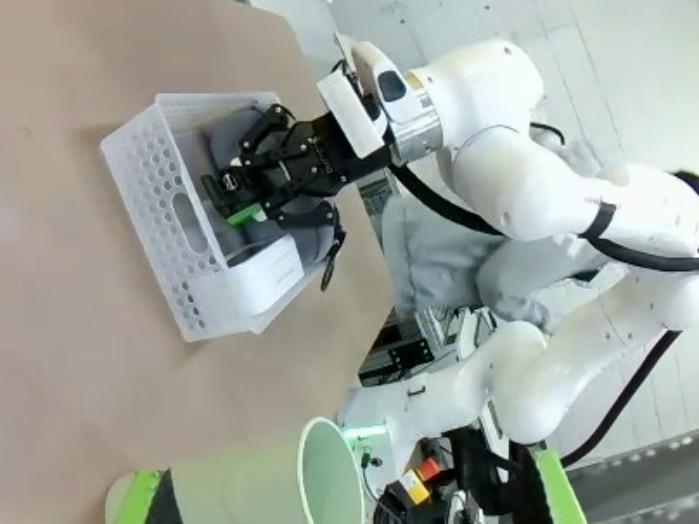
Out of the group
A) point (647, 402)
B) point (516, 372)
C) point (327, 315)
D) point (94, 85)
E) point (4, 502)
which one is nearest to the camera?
point (4, 502)

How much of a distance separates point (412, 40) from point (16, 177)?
3.422m

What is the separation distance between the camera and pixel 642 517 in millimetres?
3374

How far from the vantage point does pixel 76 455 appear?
1.232ft

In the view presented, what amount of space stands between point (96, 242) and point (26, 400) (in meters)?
0.156

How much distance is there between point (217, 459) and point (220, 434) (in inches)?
6.84

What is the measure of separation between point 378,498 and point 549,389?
1.343 ft

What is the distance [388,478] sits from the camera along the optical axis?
1.122 metres

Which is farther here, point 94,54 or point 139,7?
point 139,7

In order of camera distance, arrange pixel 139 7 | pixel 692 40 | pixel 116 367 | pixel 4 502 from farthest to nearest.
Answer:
pixel 692 40 → pixel 139 7 → pixel 116 367 → pixel 4 502

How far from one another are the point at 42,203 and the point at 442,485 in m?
1.146

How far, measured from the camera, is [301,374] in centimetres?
73.4

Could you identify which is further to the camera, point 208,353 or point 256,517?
point 208,353

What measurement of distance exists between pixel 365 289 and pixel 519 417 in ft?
1.114

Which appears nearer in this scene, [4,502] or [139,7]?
[4,502]

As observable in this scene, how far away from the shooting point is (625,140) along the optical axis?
10.889 ft

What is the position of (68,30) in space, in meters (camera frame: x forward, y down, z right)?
(0.510, -0.218, -0.254)

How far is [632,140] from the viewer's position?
3.301 m

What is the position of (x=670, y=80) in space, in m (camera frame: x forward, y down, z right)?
(3.134, -1.043, 1.813)

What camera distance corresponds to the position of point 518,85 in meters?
0.586

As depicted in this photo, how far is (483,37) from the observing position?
3.407 meters

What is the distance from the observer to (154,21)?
0.667 m

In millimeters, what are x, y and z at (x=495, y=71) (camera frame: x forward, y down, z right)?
(579, -185, 142)
